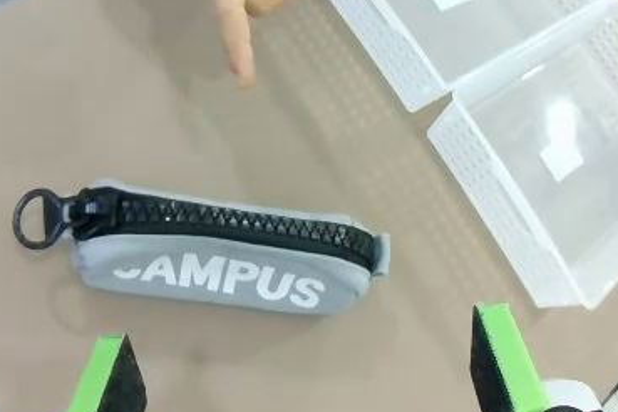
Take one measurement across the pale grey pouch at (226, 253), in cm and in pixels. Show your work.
True span ≈ 27.0 cm
Edges: (14, 221), (377, 276)
Apparent span = sqrt((377 - 14)^2 + (276 - 221)^2) = 367 px
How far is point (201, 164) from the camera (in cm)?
48.3
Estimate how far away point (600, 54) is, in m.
0.613
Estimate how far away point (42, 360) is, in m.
0.404
